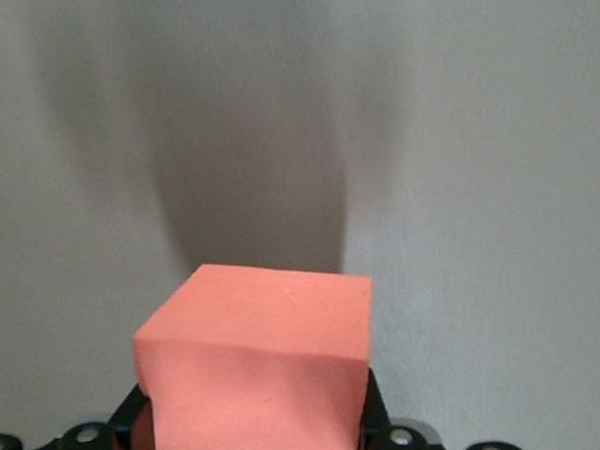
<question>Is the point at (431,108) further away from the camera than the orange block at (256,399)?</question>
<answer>yes</answer>
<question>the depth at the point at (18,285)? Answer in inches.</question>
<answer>approx. 8.9 inches</answer>
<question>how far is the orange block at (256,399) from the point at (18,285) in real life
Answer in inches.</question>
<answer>approx. 6.3 inches</answer>
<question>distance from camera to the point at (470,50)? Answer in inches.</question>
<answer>approx. 7.5 inches</answer>
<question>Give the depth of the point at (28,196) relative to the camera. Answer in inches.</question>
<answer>approx. 8.4 inches</answer>
